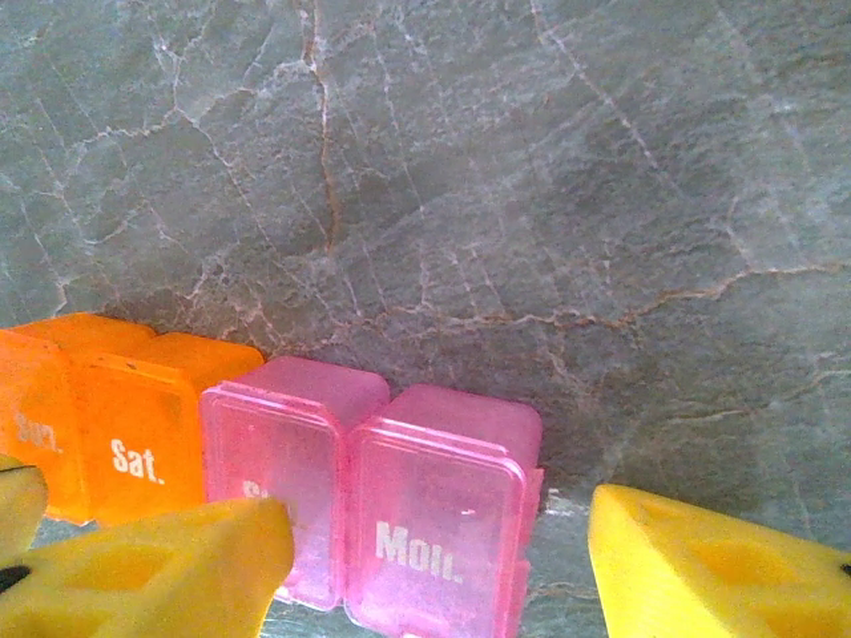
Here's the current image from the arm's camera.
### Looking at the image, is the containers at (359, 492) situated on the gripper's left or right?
From what I can see, left.

